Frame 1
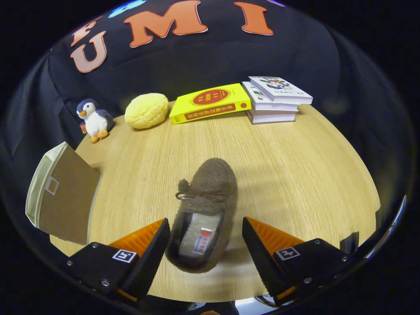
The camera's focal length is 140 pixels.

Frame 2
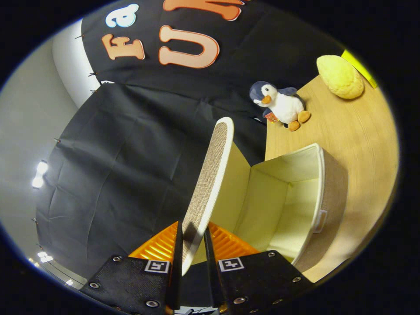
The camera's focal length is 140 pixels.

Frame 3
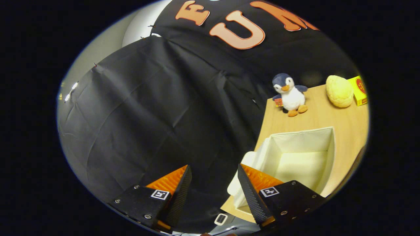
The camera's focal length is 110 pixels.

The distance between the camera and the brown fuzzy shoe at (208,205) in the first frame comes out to 187 millimeters.
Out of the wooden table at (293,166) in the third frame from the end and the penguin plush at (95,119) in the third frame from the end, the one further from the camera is the penguin plush.
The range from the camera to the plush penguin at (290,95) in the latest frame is 387 millimeters.
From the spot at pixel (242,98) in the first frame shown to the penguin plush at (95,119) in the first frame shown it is 580 millimeters.
